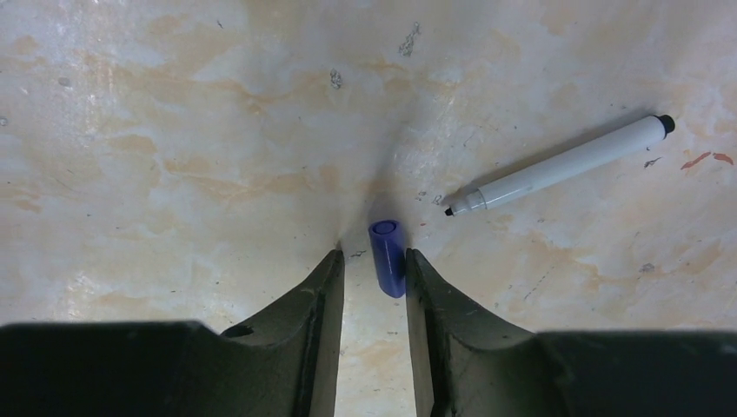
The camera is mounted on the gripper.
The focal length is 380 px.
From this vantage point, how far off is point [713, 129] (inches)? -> around 6 in
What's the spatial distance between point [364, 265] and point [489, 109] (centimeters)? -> around 8 cm
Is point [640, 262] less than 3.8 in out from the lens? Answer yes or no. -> no
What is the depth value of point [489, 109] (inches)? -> around 5 in
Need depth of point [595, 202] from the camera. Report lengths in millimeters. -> around 153 mm
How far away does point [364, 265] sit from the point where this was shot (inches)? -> around 6 in
